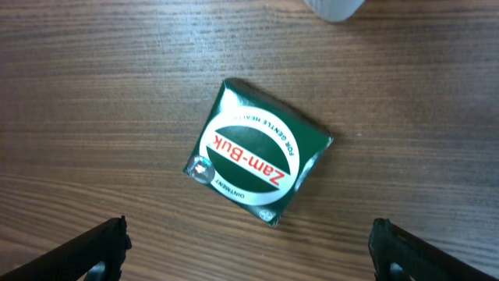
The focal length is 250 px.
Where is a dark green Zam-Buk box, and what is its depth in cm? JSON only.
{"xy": [260, 147], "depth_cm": 13.3}
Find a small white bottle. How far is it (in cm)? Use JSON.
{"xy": [335, 11], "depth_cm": 13.2}
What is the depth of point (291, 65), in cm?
14.5
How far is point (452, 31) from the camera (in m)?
0.124
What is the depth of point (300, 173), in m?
0.131
